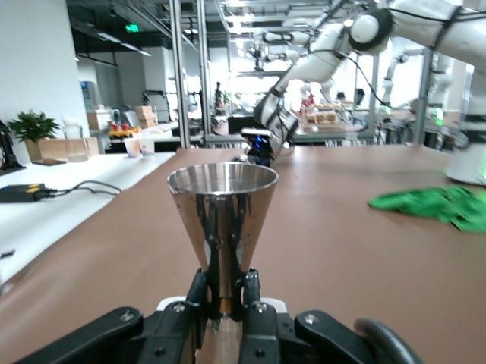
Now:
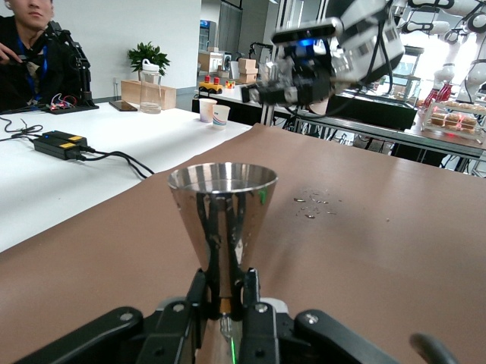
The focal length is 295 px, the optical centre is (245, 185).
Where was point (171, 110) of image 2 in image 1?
[97, 156]
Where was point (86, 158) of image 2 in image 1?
[54, 195]
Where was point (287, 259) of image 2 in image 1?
hidden
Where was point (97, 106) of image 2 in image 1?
[24, 166]
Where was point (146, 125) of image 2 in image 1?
[85, 169]
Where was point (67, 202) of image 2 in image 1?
[65, 219]
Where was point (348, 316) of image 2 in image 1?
[291, 214]
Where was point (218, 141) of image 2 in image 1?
[155, 165]
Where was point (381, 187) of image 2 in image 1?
[287, 163]
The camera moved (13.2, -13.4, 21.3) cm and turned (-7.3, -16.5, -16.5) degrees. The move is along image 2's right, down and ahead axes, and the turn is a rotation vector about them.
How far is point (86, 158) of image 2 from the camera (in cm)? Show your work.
Same point in image 1: (54, 195)
Lens distortion: small
Corrected for the turn = (54, 195) rotated by (7.3, 16.5, 16.5) degrees = (165, 121)
Parallax in x = 165 - 86 = 79 px
Pixels from centre = 165 - 245 = -80 px
Depth = (focal length * move right - pixels from centre * move ahead) / parallax = (295 * 13.2 - (-80) * 21.3) / 79 = (3894 - (-1704)) / 79 = 5598 / 79 = 70.9 cm
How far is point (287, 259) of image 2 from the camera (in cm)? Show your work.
Same point in image 1: hidden, so can't triangulate
Estimated depth ~ 47.1 cm
